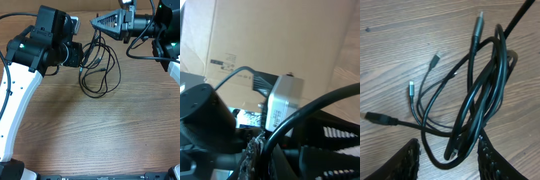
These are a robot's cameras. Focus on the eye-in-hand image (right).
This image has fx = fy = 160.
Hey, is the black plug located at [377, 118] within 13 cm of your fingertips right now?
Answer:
no
